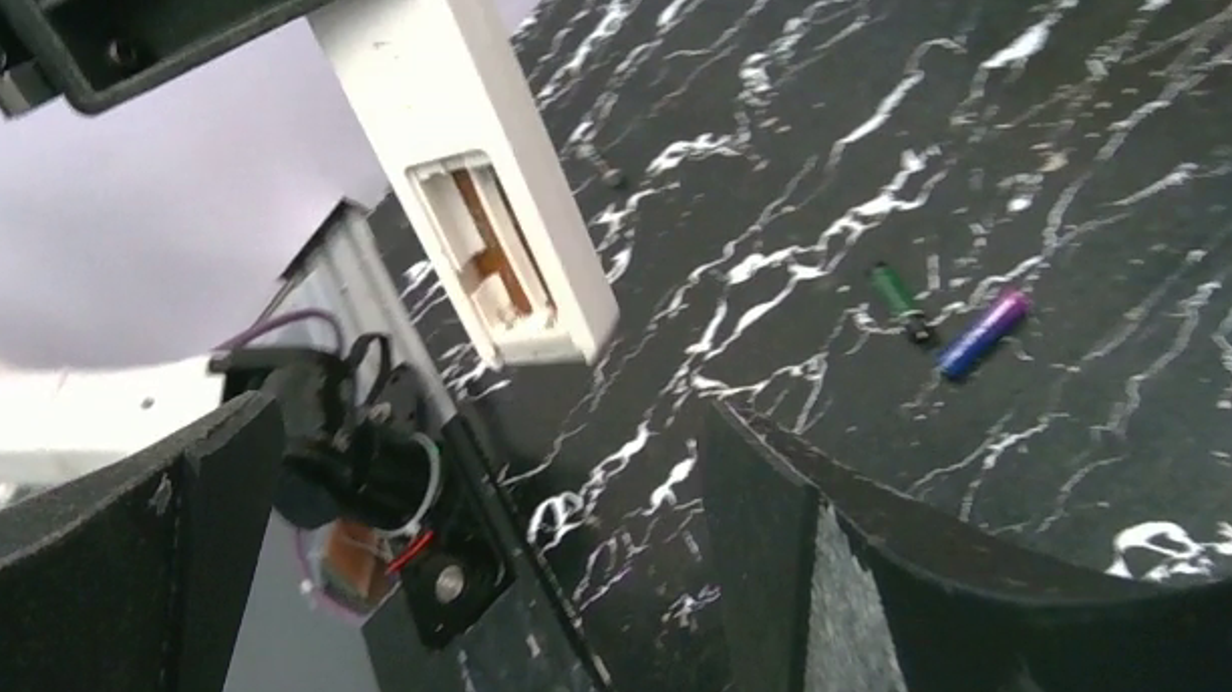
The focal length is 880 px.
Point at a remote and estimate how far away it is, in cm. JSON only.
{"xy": [451, 81], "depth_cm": 18.4}
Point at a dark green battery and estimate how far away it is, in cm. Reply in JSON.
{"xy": [894, 292], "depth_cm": 38.9}
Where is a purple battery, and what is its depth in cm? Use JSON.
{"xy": [985, 332], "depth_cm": 35.3}
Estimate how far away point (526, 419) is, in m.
0.519
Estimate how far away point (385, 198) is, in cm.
74.8
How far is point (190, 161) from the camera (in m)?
0.700
